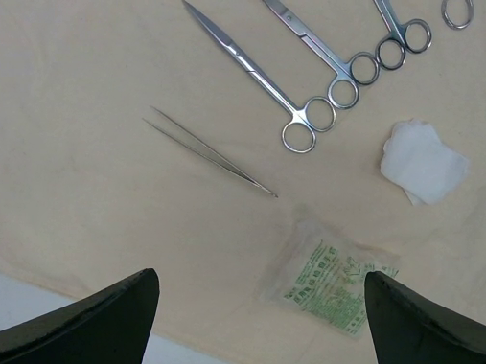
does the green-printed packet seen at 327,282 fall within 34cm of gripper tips Yep
